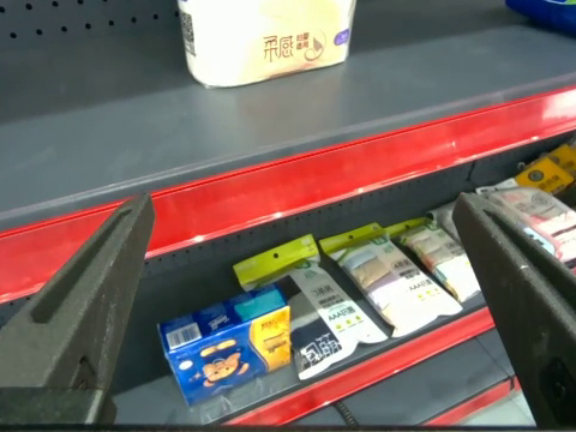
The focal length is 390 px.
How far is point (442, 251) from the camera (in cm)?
72.3
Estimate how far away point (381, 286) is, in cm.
66.8
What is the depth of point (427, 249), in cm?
72.9
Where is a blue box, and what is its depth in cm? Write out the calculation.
Position in the image: (225, 342)
Edge pixels: (170, 365), (290, 322)
Size in the image = √((290 − 170)² + (365 − 322)²) = 127 px
Real size ≈ 16.0 cm
Depth = focal length × real size / size in the image = 390 × 16.0 / 127 = 49.1 cm
